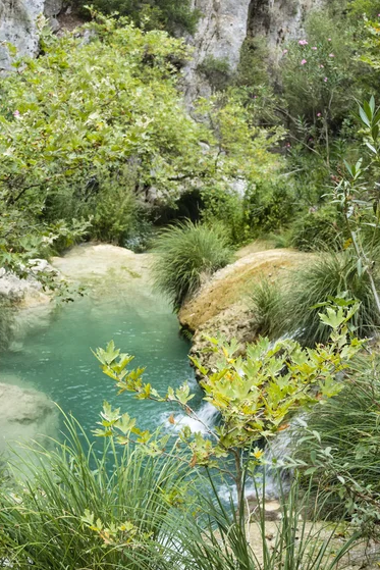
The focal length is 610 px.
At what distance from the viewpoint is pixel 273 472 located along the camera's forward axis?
3.98 metres

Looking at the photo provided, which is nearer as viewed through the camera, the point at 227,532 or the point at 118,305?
the point at 227,532

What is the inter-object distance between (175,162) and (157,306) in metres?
2.78

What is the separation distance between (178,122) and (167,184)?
39.2 inches

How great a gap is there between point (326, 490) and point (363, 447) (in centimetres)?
74

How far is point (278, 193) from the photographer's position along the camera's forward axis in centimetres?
976

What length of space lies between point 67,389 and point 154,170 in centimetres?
627

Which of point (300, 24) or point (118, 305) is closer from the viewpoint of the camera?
point (118, 305)

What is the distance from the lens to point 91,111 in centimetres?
319

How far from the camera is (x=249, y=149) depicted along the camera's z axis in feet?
41.4

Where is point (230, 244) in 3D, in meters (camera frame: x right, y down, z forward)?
(0.63, -0.63, 9.44)

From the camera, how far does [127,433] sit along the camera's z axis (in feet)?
6.34

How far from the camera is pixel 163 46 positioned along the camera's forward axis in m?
12.2

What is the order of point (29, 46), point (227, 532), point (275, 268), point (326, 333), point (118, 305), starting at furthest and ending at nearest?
point (29, 46) > point (118, 305) > point (275, 268) > point (326, 333) > point (227, 532)

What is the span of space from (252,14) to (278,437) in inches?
811

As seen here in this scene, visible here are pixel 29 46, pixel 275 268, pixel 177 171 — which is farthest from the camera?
pixel 29 46

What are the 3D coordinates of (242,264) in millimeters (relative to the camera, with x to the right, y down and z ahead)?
(588, -226, 6743)

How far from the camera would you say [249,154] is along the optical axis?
42.6 ft

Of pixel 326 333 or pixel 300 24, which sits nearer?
pixel 326 333

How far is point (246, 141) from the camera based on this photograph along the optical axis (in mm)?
13642

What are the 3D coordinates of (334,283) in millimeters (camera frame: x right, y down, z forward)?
(1154, -8, 4847)

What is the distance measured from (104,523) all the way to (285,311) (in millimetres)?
3257

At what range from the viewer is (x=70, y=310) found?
27.6 feet
